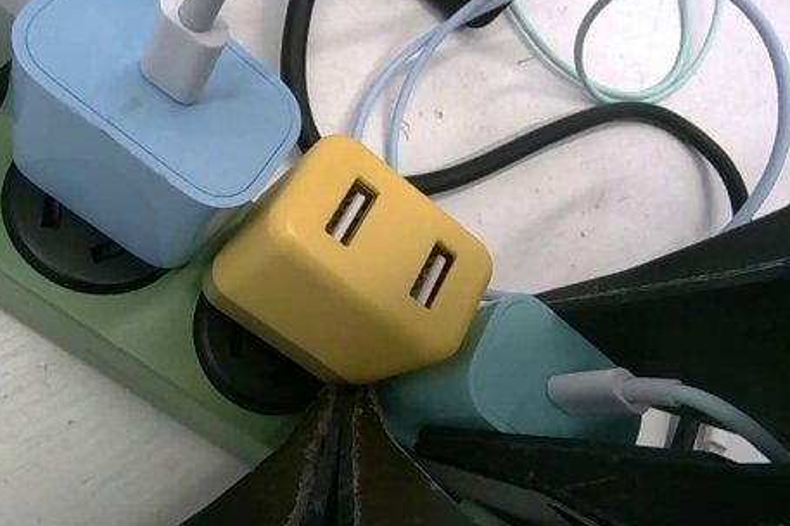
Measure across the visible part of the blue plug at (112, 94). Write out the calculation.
Real size ≈ 4.2 cm
Endpoints: (20, 16), (243, 204)
Size in pixels = √((243 - 20)² + (204 - 16)²) = 292 px
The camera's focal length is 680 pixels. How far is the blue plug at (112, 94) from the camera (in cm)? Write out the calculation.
Depth = focal length × real size / size in pixels = 680 × 4.2 / 292 = 9.8 cm
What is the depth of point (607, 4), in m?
0.252
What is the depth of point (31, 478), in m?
0.149
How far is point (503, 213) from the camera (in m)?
0.228
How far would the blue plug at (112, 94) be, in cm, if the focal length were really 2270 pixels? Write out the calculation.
Depth = focal length × real size / size in pixels = 2270 × 4.2 / 292 = 32.7 cm
